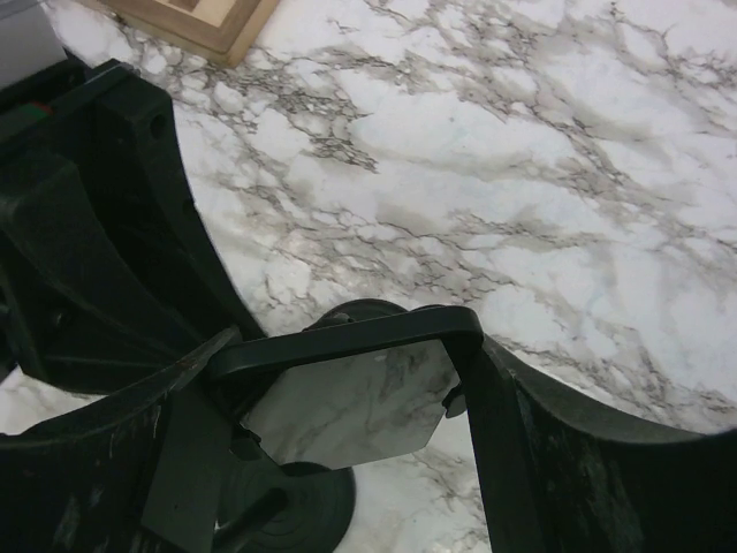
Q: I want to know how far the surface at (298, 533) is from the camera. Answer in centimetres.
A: Approximately 33.2 cm
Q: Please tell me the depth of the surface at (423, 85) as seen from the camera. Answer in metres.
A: Approximately 0.410 m
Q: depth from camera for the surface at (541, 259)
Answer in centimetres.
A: Approximately 36.7 cm
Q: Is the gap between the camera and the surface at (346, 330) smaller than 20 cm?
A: Yes
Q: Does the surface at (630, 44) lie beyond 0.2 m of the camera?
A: Yes
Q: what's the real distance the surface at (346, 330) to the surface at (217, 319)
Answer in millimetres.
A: Approximately 92 mm
